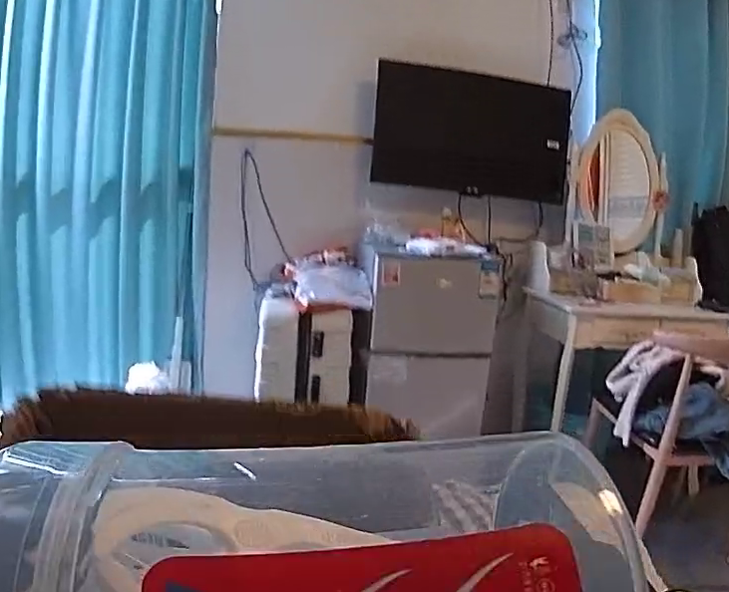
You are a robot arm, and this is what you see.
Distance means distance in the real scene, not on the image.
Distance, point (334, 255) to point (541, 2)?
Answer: About 1.26 metres
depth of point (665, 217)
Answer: About 2.23 metres
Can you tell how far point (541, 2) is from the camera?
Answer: About 2.10 metres
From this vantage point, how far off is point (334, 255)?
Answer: About 2.01 metres
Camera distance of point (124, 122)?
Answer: About 2.02 metres
